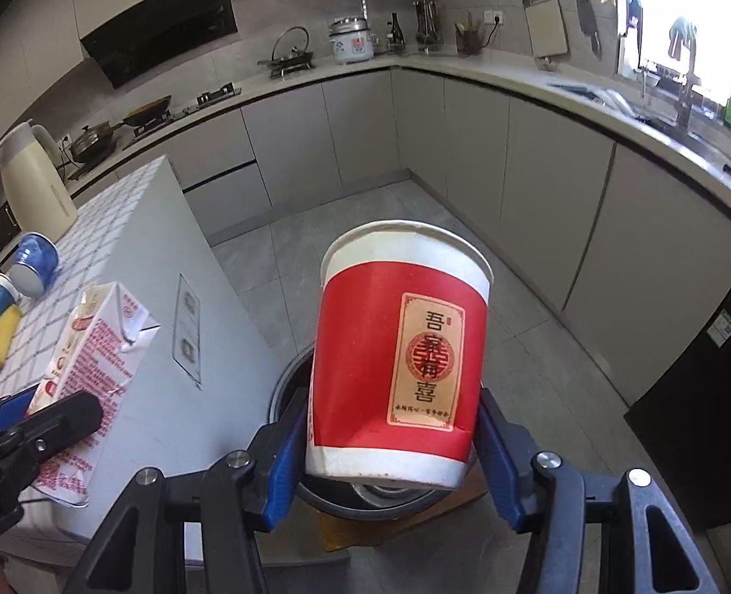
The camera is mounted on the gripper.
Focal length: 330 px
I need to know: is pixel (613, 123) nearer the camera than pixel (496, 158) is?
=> Yes.
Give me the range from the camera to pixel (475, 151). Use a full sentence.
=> The distance from the camera to pixel (475, 151) is 119.6 centimetres.
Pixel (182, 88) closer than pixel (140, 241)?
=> No.
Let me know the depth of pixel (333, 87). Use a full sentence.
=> From the lens, pixel (333, 87) is about 145.8 centimetres away.
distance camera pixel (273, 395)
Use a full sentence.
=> The depth of pixel (273, 395) is 35.8 centimetres.
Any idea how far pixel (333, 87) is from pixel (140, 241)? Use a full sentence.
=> Pixel (140, 241) lies at a distance from pixel (333, 87) of about 149.2 centimetres.
